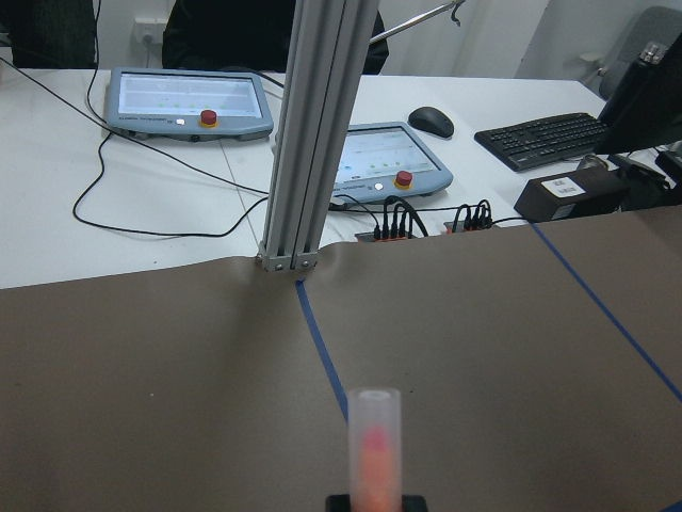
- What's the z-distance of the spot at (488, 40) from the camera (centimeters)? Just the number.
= 230.1
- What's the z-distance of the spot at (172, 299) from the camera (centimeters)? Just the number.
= 52.9
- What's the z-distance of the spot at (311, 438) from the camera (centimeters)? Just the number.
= 45.0
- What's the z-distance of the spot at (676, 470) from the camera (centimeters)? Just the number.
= 50.5
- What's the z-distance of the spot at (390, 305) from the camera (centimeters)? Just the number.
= 58.7
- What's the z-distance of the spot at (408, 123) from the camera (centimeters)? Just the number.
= 114.0
